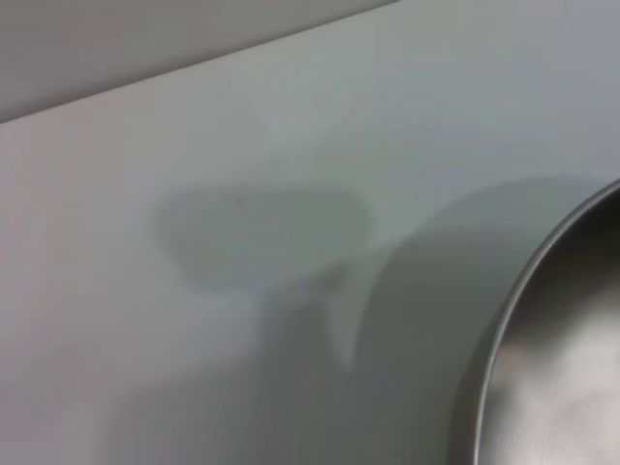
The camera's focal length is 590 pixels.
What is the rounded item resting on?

A pale, flat surface

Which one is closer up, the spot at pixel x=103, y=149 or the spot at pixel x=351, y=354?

The spot at pixel x=351, y=354

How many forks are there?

There are no forks in view.

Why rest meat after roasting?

To help it keep its juices

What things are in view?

A shiny rounded metal object, a pale flat surface, and some soft shadows are in view.

